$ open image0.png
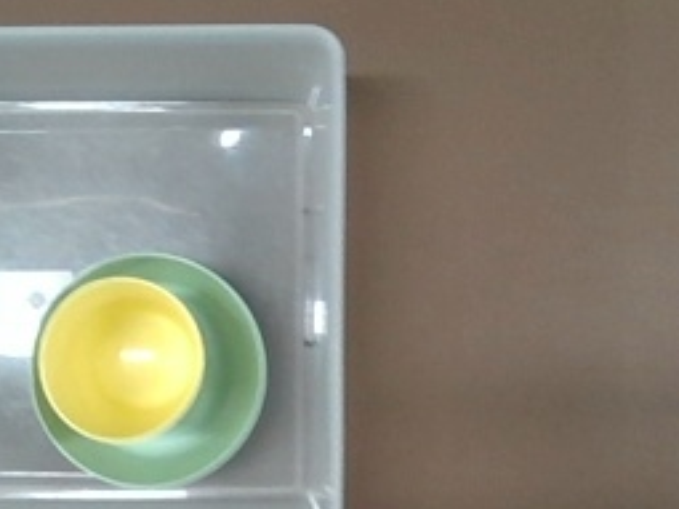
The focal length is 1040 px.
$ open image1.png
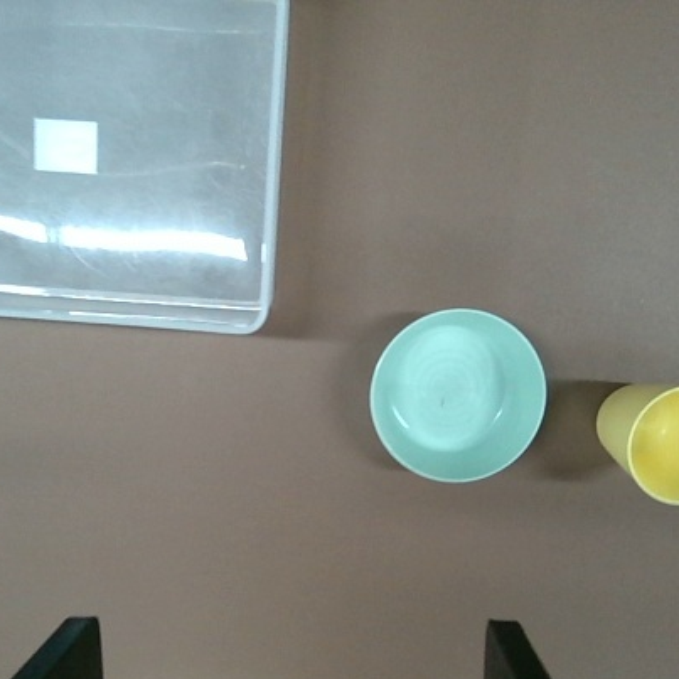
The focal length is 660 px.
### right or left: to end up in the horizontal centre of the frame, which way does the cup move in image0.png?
right

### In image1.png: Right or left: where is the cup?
right

